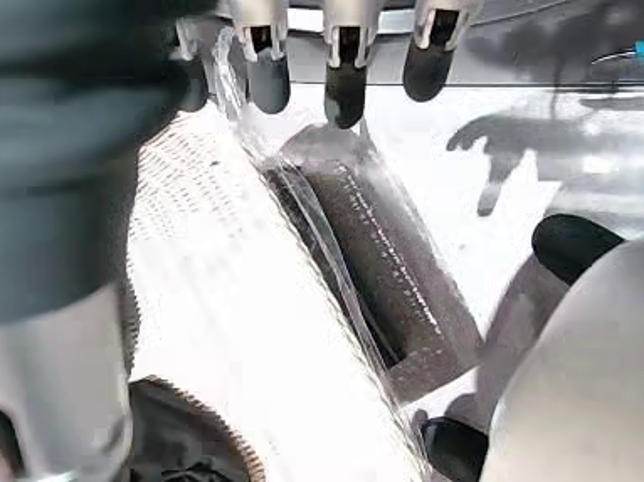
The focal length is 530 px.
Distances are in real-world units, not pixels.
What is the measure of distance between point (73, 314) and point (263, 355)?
0.377 metres

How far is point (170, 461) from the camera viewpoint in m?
0.399

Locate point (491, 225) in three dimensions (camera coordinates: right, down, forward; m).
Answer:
(0.207, -0.019, 0.680)

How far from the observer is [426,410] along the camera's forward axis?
696mm

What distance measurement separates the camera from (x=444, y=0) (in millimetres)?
141

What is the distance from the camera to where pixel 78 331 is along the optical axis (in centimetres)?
6.3

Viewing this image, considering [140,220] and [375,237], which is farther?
[375,237]

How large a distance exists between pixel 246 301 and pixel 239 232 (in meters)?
0.057

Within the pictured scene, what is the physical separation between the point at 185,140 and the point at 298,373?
213mm

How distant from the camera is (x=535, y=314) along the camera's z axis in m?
0.667

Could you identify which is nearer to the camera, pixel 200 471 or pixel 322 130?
pixel 200 471

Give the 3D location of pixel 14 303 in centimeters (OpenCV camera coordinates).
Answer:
(-3.5, 0.7, 5.7)

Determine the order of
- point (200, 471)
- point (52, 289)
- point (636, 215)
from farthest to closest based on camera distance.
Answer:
point (636, 215) > point (200, 471) > point (52, 289)

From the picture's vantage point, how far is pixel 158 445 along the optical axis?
1.325 ft

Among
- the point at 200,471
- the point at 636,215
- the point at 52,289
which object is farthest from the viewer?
the point at 636,215

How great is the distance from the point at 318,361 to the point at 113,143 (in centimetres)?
37.5

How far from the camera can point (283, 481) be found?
42.1 centimetres

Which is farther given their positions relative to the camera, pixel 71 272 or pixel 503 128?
pixel 503 128

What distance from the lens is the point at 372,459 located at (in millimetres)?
391

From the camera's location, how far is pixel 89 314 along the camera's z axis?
0.207 ft

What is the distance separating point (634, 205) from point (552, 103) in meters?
0.149

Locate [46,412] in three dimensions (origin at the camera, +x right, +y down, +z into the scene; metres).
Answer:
(-0.036, 0.022, 0.066)
